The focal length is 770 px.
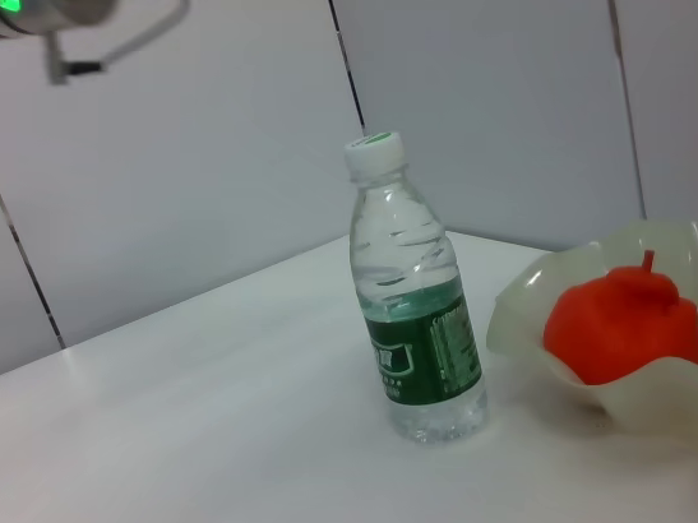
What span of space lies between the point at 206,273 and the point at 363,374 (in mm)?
363

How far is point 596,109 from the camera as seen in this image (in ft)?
1.958

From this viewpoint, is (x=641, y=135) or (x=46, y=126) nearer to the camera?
(x=641, y=135)

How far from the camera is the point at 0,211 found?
78.2 centimetres

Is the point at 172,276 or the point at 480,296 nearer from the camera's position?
the point at 480,296

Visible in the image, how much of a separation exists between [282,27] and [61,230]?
0.323 metres

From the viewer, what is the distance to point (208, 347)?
0.709 m

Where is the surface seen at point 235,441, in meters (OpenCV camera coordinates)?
(-0.077, 0.123, 0.523)

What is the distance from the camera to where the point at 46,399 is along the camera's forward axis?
0.694m

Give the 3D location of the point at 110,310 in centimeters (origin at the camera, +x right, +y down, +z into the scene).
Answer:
(-25.9, 5.4, 84.3)

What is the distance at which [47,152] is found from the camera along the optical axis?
2.586ft

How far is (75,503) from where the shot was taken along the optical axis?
50.2 cm

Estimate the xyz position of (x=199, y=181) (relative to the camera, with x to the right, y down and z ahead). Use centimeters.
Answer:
(-16.5, -8.8, 85.7)

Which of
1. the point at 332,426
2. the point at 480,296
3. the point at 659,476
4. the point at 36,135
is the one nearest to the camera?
the point at 659,476

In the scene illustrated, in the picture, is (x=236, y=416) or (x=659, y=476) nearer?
(x=659, y=476)

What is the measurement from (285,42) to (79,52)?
21.8cm

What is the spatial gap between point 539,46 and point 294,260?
0.392 m

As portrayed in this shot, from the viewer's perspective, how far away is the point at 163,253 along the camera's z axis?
85.5cm

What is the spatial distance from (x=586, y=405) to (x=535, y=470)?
6.6cm

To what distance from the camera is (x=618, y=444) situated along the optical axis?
1.336 ft

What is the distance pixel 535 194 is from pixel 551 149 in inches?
2.09

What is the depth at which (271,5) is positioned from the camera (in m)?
0.852

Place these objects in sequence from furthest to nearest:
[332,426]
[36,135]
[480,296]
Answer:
[36,135] → [480,296] → [332,426]
